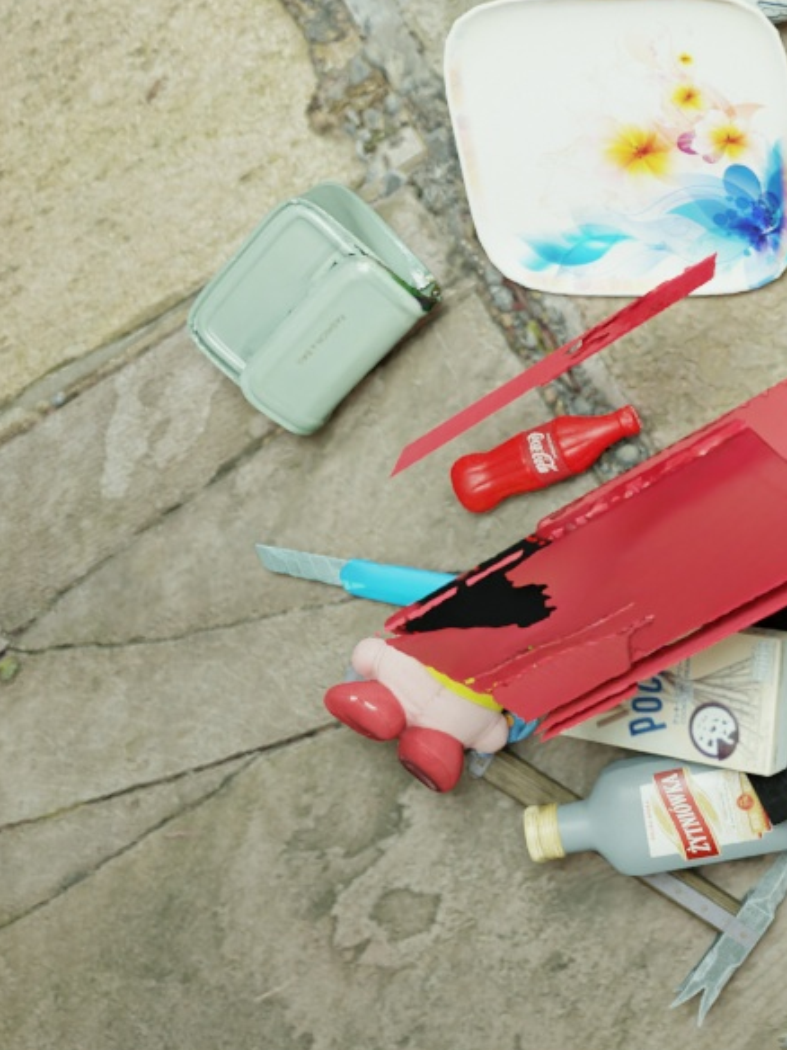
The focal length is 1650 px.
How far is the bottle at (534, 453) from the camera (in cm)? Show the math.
Endpoints: (453, 491), (638, 415)
Real size ≈ 12.0 cm
Size in the image = √((638 - 453)² + (491 - 415)²) = 200 px
Depth = focal length × real size / size in the image = 1650 × 12.0 / 200 = 99.0 cm
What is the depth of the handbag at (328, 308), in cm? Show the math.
Endpoints: (388, 224), (238, 386)
Real size ≈ 13.1 cm
Size in the image = √((388 - 238)² + (386 - 224)²) = 221 px
Depth = focal length × real size / size in the image = 1650 × 13.1 / 221 = 97.8 cm
